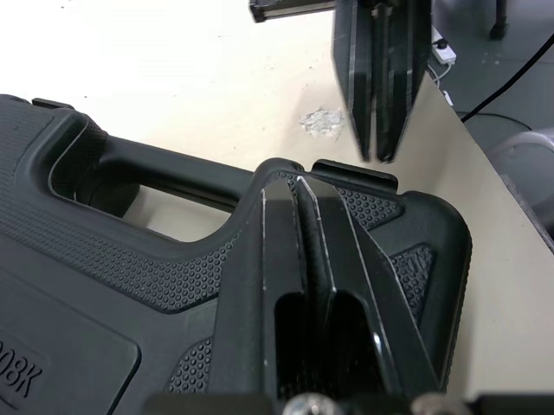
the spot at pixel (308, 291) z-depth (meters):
0.064
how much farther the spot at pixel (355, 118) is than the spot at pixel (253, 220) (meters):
0.049
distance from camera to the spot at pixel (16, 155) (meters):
0.142
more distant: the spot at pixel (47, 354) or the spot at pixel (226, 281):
spot at pixel (47, 354)
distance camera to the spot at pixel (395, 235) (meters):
0.101
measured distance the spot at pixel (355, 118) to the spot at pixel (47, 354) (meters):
0.127
